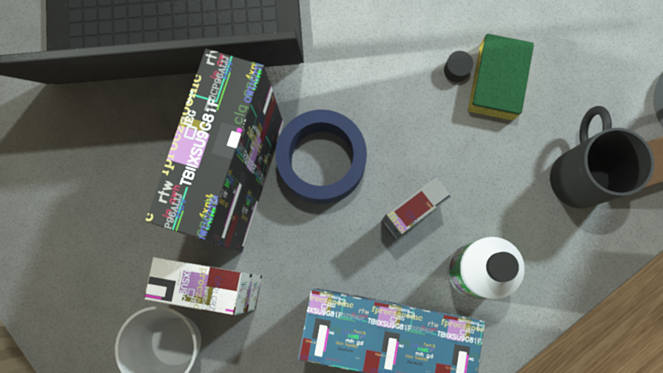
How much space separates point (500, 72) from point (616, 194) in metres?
0.203

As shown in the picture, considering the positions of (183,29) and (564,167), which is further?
(183,29)

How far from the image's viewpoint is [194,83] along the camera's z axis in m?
0.589

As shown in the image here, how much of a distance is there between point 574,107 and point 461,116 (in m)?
0.142

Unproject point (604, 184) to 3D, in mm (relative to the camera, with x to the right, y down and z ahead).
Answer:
(335, -2, 783)

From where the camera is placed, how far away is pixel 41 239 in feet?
2.578

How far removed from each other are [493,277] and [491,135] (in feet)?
0.755

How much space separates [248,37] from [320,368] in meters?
0.393

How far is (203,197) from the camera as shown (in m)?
0.573

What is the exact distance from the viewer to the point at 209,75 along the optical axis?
23.24 inches

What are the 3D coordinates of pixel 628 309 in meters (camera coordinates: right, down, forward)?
(0.771, 0.320, 1.661)

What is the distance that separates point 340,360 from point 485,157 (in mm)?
349

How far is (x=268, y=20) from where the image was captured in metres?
0.813

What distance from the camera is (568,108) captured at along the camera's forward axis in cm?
80.3

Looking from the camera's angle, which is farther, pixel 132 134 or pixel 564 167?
pixel 132 134

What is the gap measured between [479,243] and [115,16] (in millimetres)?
530

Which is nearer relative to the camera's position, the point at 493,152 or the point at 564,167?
the point at 564,167

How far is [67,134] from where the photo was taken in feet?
2.644

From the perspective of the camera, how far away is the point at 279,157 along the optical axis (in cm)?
74.9

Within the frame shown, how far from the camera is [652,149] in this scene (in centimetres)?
75.8

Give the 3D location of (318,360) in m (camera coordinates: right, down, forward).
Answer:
(-0.011, 0.154, 0.566)
